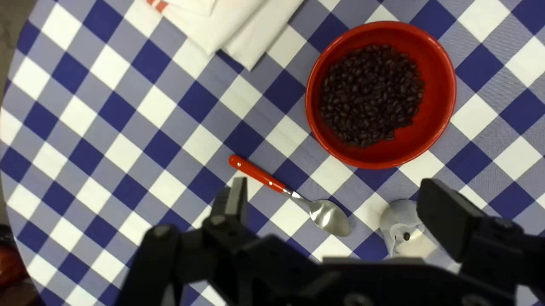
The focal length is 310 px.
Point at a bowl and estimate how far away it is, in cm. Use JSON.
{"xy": [386, 154], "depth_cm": 38.2}
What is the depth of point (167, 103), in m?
0.432
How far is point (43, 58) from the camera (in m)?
0.434
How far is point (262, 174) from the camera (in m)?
0.433
